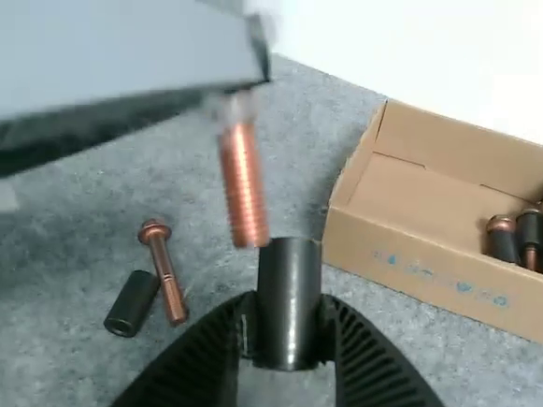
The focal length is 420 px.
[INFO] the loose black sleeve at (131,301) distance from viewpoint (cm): 23
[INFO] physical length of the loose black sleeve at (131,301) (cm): 4
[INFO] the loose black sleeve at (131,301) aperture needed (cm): 2
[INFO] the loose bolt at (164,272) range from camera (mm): 251
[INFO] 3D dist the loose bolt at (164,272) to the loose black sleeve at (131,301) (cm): 3
